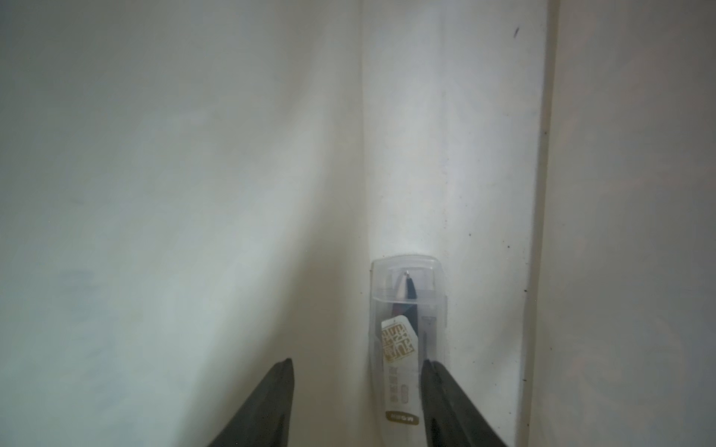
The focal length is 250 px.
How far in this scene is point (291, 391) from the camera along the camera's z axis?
0.092 meters

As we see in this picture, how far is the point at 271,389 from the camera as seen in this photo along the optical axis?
0.246ft

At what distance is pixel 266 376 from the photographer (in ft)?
0.265

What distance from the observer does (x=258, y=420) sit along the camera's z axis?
65mm

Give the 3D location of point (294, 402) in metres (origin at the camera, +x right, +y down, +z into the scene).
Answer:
(-0.034, 0.094, 0.144)

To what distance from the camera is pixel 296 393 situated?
0.477 feet

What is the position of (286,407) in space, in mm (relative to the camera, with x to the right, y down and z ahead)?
(-23, 57, 86)

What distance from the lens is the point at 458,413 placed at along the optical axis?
0.066 metres

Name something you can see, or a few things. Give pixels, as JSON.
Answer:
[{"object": "white-and-gold label", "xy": [406, 328]}]

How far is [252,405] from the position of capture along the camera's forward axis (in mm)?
69

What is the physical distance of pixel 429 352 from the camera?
0.665ft
